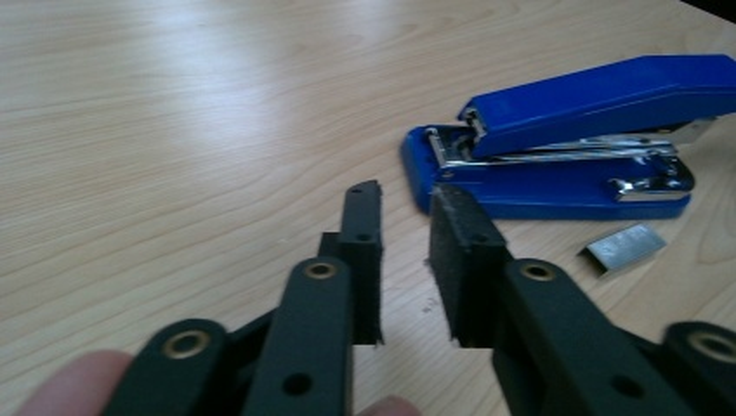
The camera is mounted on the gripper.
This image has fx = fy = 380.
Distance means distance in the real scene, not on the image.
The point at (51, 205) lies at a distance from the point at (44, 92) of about 75 millimetres.
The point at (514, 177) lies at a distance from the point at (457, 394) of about 92 millimetres.
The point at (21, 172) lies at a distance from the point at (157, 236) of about 64 millimetres.
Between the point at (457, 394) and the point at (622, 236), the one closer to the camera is the point at (457, 394).
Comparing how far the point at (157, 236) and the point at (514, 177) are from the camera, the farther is the point at (514, 177).
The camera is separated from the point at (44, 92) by 176 millimetres.
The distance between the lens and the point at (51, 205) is 137 millimetres.
